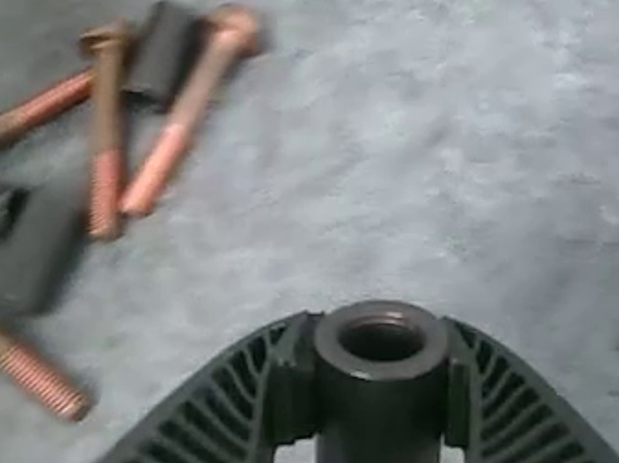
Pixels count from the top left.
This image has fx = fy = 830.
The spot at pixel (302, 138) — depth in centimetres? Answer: 26.8 cm
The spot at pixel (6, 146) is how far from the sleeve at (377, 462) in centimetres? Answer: 20.8 cm
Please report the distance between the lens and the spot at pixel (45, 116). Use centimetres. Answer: 28.5 cm
